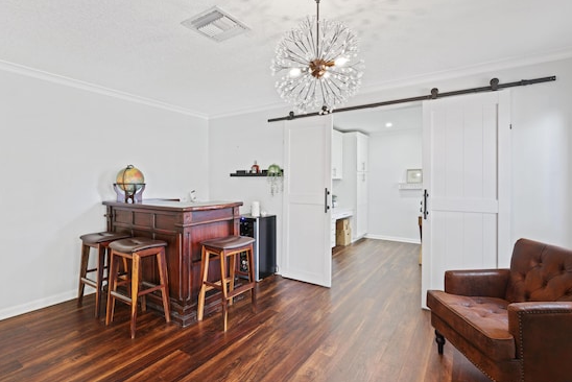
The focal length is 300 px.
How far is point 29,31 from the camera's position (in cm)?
223

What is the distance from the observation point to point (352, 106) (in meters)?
3.66

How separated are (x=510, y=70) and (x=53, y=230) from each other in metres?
4.98

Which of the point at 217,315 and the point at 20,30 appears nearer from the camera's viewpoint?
the point at 20,30

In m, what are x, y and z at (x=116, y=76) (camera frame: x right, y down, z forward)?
(-1.88, -1.27, 3.21)

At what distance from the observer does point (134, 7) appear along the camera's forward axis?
192cm

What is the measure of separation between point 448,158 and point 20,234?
14.7ft

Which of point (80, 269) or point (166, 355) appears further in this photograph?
point (80, 269)

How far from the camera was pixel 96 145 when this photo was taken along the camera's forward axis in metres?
3.58

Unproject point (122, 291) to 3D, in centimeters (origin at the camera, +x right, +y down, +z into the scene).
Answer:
(-186, 114, 335)

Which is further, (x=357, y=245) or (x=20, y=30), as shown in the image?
(x=357, y=245)

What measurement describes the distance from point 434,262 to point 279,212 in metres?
2.09

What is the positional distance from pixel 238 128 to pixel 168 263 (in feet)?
8.22

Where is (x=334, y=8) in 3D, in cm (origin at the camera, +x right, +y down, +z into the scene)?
(32, -121, 194)

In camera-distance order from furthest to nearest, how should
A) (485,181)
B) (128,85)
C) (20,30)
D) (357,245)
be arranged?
(357,245) > (128,85) > (485,181) > (20,30)

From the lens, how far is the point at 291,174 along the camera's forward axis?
13.6 feet

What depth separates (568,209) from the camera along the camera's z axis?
2.62 m

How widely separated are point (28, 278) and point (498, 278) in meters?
4.44

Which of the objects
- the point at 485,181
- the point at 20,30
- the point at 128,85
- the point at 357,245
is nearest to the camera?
the point at 20,30

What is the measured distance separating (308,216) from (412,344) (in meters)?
1.94

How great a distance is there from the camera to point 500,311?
84.6 inches

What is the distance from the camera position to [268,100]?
13.8 ft

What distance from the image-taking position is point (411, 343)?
8.21 feet
